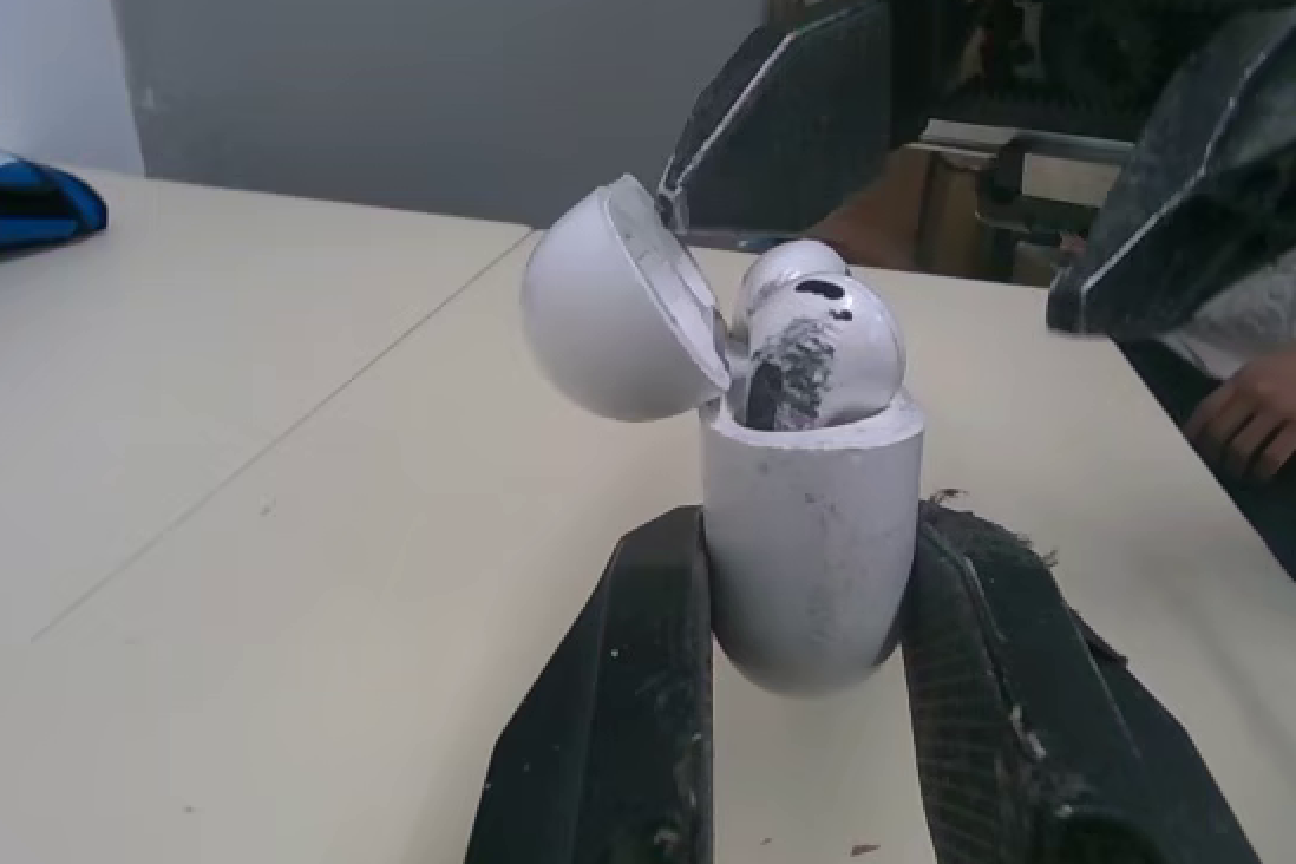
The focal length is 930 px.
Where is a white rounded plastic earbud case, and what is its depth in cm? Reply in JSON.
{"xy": [810, 508], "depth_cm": 7.7}
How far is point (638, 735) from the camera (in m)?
0.06
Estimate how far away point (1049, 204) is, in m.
0.15
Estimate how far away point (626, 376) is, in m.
0.08
